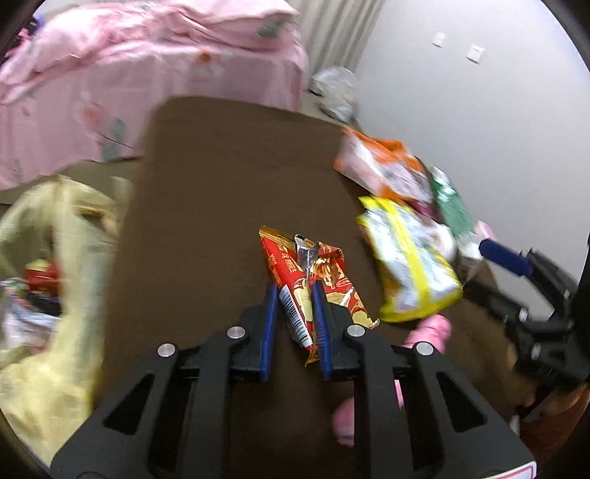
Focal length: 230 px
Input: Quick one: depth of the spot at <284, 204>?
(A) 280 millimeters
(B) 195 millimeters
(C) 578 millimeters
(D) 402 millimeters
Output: (B) 195 millimeters
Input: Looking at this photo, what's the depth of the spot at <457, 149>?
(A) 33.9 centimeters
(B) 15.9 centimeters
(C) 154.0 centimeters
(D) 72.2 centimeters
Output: (D) 72.2 centimeters
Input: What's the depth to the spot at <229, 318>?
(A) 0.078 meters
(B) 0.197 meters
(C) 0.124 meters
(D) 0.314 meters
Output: (C) 0.124 meters
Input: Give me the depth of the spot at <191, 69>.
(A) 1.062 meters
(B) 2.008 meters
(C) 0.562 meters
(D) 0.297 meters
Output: (D) 0.297 meters
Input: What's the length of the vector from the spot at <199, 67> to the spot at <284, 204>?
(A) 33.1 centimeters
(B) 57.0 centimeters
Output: (A) 33.1 centimeters
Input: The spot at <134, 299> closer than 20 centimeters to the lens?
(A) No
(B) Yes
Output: (B) Yes
